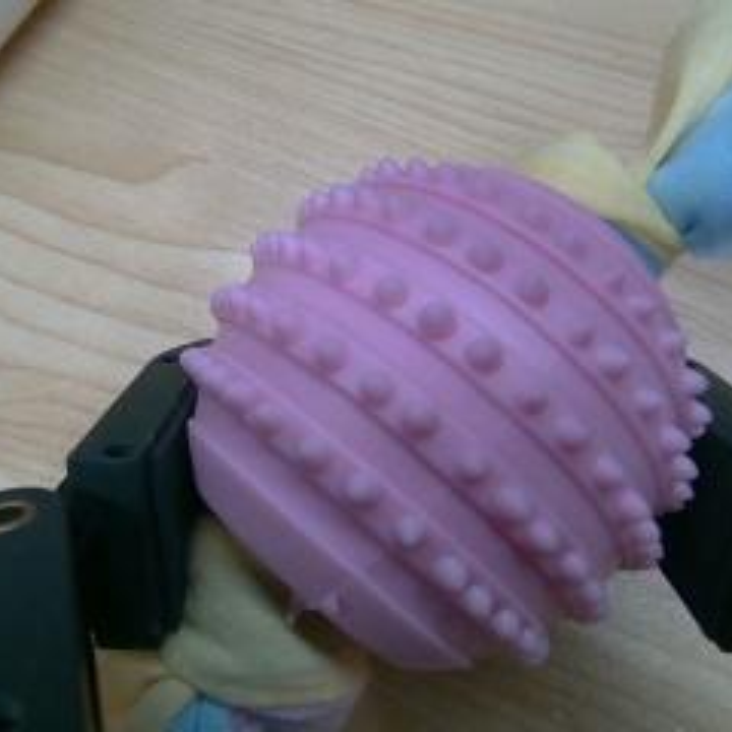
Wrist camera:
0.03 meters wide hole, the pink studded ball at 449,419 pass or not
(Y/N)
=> N
